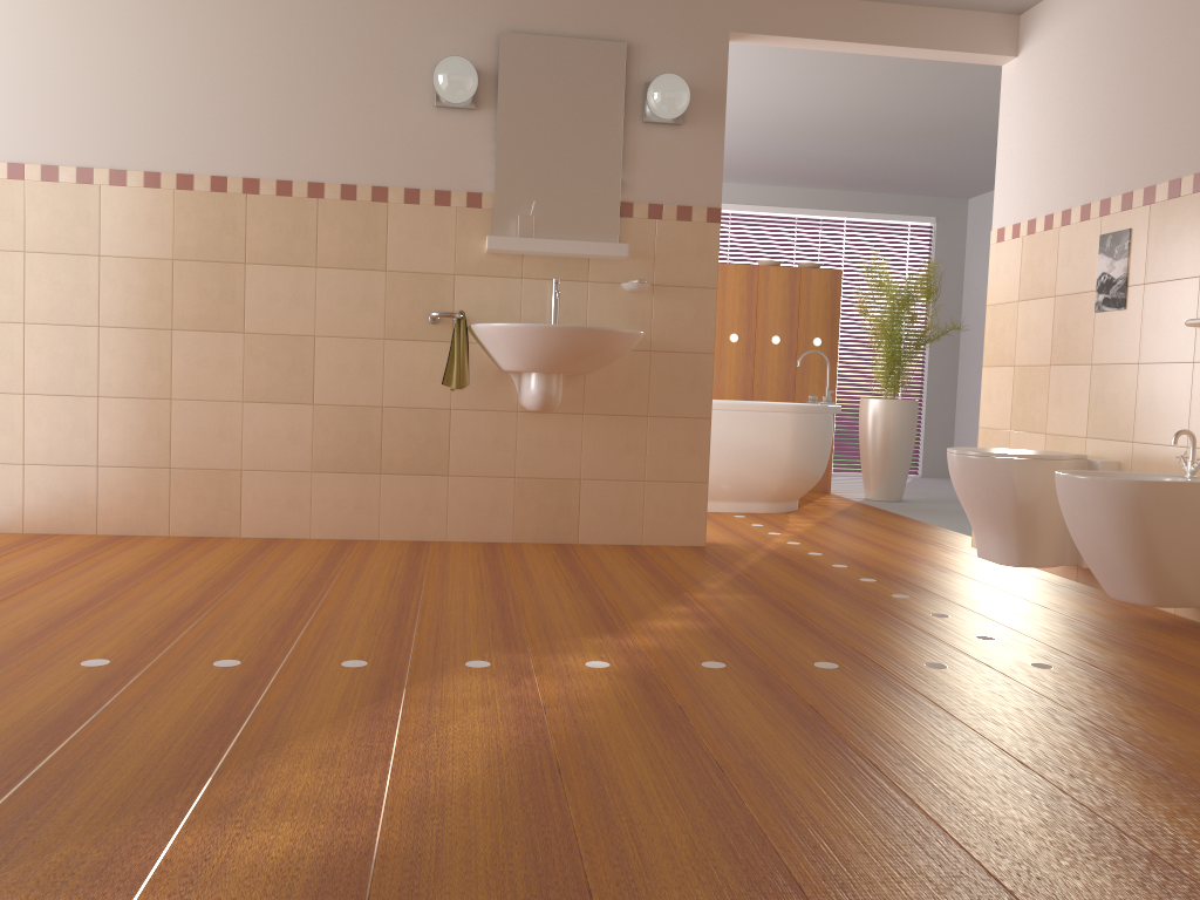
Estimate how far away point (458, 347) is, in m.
3.934
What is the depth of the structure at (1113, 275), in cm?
367.2
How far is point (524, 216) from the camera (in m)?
4.039
